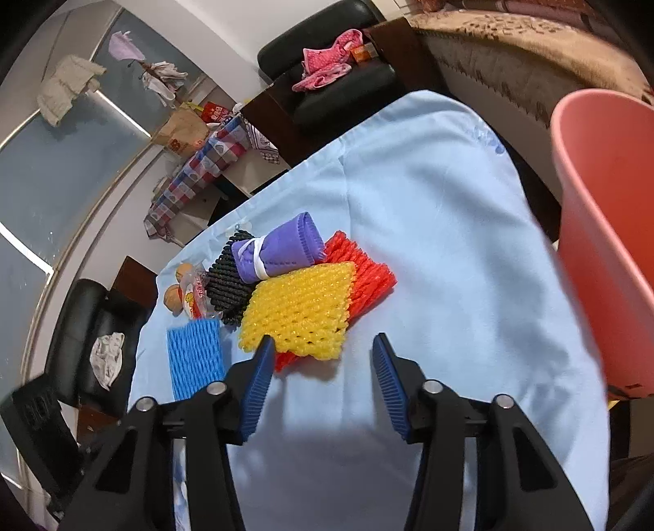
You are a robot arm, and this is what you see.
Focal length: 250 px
**Question:** I want to know how far point x=522, y=181 is from the camera. (in inches) Number only.
**Answer:** 22.3

**Question:** I'm checking: point x=435, y=245 further than 3 inches from the camera? Yes or no?
**Answer:** yes

**Question:** Is the distance from the camera to point x=221, y=112 greater than the distance to point x=458, y=271? Yes or no?
**Answer:** yes

**Question:** distance point x=126, y=198 and point x=435, y=245
(in inches) Number only.
**Answer:** 88.0

